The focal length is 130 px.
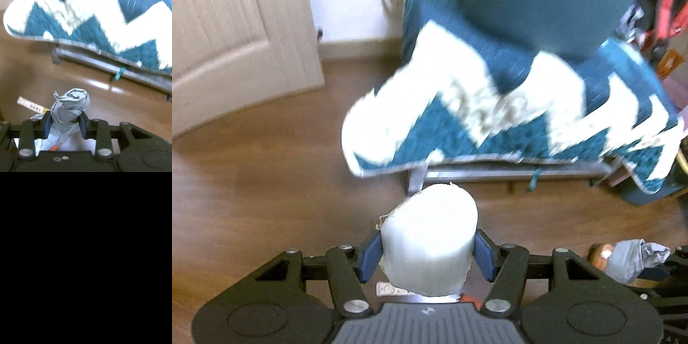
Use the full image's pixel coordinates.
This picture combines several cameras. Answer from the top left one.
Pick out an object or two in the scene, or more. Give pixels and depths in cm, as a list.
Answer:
- crumpled grey paper wad (70, 106): 12.2 cm

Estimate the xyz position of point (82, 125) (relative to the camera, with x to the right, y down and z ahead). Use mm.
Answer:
(-2, 33, 107)

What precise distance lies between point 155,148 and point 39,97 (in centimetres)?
52.0

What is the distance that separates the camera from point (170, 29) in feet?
0.716

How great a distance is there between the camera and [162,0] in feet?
0.727

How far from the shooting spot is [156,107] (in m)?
0.542

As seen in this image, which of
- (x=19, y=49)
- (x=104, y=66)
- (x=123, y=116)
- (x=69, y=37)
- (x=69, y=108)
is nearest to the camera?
(x=69, y=108)

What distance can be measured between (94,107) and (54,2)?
0.403 metres

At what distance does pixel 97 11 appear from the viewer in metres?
0.241

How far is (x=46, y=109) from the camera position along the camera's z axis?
510 mm

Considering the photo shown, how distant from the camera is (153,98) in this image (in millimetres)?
556

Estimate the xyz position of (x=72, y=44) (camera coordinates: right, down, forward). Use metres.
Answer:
(-0.038, -0.124, 0.380)

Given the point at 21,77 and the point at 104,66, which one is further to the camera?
the point at 21,77

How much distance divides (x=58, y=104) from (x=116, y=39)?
23.8 centimetres

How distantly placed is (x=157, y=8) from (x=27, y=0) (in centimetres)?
28.8

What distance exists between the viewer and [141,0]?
210 millimetres

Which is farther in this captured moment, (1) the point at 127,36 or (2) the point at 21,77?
(2) the point at 21,77

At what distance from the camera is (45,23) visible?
312 mm
